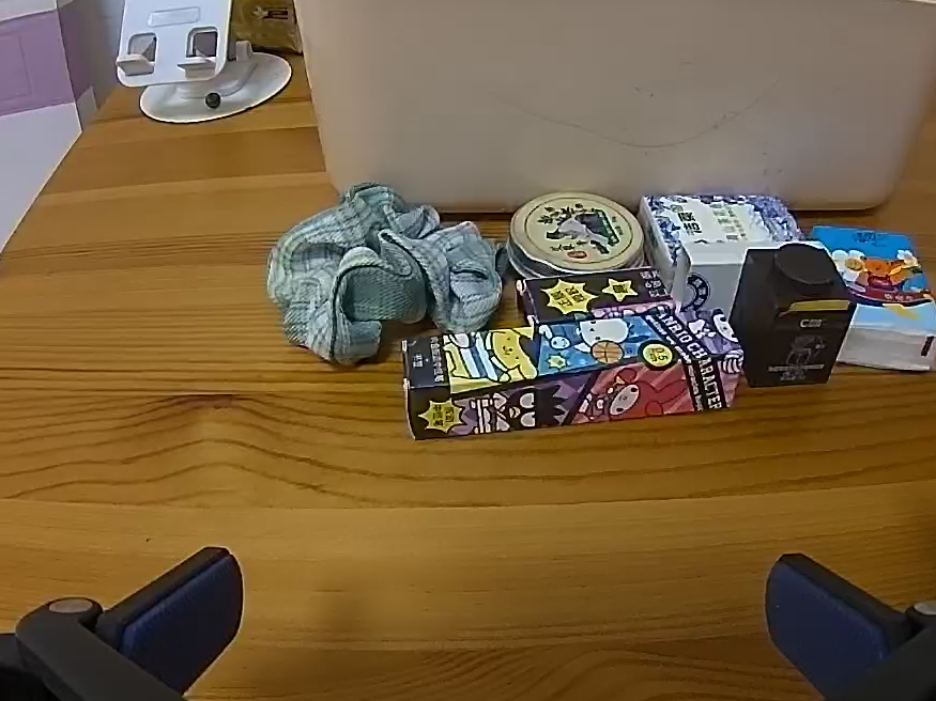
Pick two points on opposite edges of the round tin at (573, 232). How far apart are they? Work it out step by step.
True size ≈ 5.1 cm
Edge pixels: (509, 232), (641, 232)
Size in pixels = 641 − 509 = 132 px
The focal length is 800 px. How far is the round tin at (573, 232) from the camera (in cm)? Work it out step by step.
Distance from the camera = focal length × true size ÷ size in pixels = 800 × 5.1 ÷ 132 = 30.9 cm
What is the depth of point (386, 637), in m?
0.21
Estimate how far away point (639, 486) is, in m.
0.25
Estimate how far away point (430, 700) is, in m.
0.20
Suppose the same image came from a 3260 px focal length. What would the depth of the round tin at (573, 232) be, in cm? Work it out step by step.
Distance from the camera = focal length × true size ÷ size in pixels = 3260 × 5.1 ÷ 132 = 126.0 cm
